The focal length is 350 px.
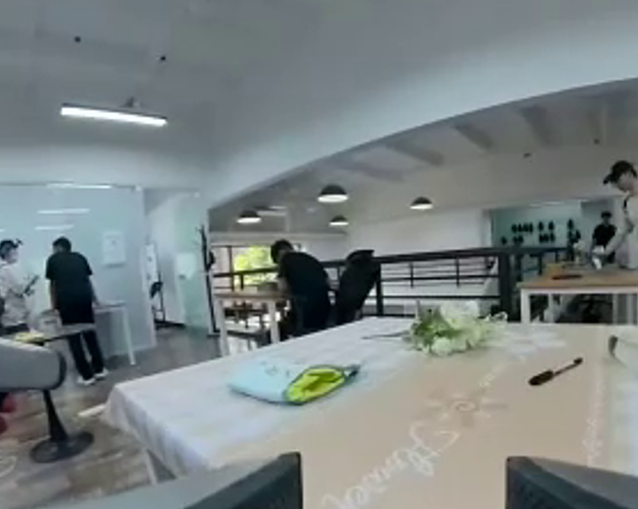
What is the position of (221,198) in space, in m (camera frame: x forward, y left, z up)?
(4.945, 1.377, 0.791)

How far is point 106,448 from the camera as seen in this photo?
1.78 metres

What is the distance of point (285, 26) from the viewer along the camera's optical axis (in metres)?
3.27

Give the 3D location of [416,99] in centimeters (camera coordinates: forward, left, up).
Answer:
(269.4, -76.3, 130.4)

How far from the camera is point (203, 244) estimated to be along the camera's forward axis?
4.96 meters

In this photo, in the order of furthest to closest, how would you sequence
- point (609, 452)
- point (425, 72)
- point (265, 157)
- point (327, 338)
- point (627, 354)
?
point (265, 157), point (425, 72), point (327, 338), point (627, 354), point (609, 452)

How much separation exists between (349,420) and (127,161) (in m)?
5.02

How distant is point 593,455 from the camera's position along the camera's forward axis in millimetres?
213

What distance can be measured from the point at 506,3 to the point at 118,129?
15.128 feet

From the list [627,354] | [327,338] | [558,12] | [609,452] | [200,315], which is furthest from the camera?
[200,315]

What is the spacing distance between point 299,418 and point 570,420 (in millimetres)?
324

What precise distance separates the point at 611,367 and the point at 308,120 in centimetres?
365.4

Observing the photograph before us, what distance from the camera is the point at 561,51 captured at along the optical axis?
1832 mm

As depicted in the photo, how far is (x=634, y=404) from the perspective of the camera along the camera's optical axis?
0.27 m

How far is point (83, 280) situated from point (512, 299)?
4.24 meters

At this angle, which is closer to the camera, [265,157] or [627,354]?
[627,354]

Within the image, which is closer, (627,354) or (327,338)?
(627,354)

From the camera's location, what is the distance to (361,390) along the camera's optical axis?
481mm

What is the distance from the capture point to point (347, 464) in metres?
0.29

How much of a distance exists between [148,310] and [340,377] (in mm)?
4770

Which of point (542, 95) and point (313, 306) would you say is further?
point (313, 306)

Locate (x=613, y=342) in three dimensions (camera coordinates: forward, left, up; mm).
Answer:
(426, -479, -140)

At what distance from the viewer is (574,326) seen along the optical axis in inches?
25.43
